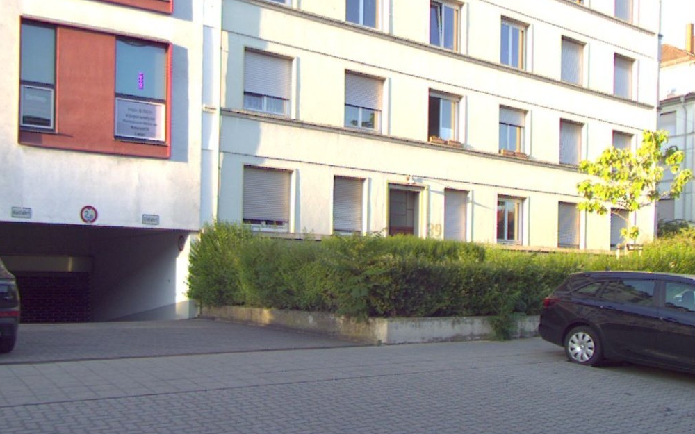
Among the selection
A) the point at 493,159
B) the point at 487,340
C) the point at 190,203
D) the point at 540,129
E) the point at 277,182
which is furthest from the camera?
the point at 540,129

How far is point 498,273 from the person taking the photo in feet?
46.6

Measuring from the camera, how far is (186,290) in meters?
17.2

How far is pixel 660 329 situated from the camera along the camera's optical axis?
32.2 feet

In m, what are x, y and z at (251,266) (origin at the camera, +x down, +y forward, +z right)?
(1.05, 14.88, -2.11)

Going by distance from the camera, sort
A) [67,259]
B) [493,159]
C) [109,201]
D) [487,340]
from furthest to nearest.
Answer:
[493,159] > [67,259] > [109,201] > [487,340]

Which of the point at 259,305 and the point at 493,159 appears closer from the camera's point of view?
the point at 259,305

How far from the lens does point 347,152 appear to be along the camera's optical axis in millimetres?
20642

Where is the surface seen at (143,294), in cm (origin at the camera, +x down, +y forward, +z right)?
(215, 1923, -589)

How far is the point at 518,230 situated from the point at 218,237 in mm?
12937

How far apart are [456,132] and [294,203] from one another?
7084 millimetres

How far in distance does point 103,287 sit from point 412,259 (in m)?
13.2

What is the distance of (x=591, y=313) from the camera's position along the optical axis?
422 inches

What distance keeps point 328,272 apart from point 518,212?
14073 mm

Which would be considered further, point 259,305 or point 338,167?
point 338,167

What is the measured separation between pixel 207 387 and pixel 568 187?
2236 centimetres

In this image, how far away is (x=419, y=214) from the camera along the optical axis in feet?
73.6

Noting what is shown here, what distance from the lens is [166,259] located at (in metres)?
18.2

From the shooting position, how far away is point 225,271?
1618cm

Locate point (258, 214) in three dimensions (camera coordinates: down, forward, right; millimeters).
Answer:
(-68, 18886, -2472)

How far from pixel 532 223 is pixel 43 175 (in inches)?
688

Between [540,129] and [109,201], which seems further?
[540,129]

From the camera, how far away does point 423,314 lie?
41.8ft
